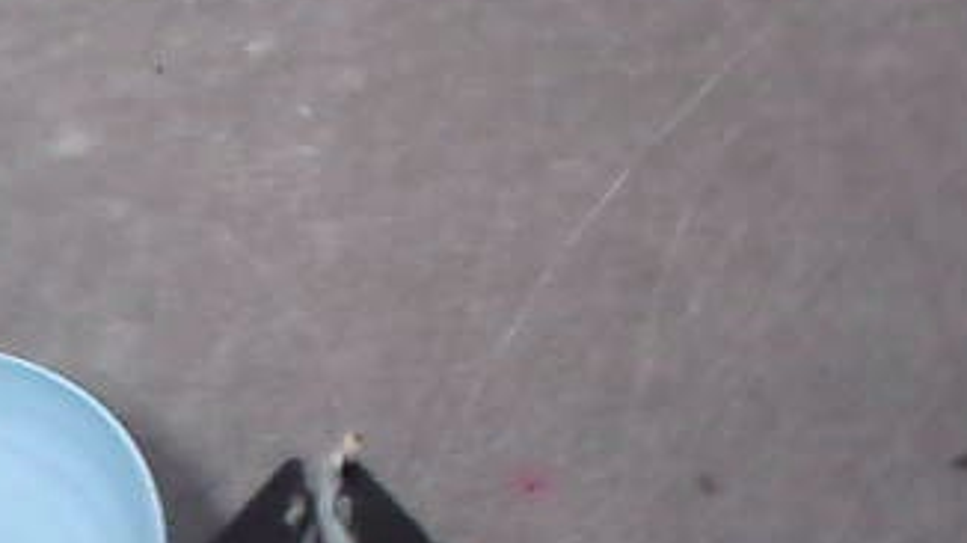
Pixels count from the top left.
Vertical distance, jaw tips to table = 5 inches.
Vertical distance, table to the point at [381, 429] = 0 inches.
